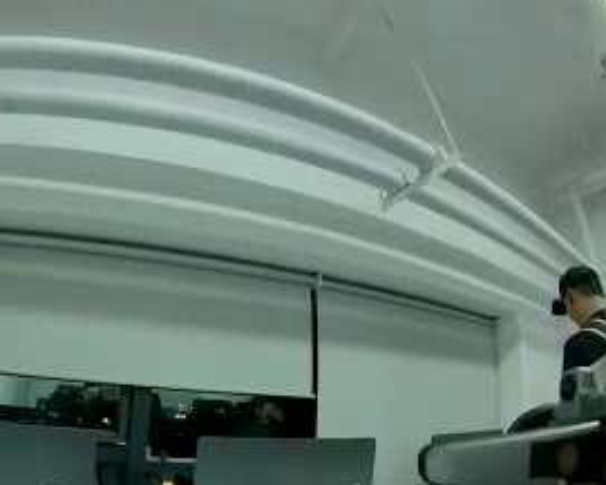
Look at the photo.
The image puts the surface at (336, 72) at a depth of 210.2 cm.
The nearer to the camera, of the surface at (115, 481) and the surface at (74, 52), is the surface at (74, 52).
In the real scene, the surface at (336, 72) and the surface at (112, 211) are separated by 155.7 cm, point to point.
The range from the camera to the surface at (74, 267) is 118.0 cm.
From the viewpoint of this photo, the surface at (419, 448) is 181.0 cm away.
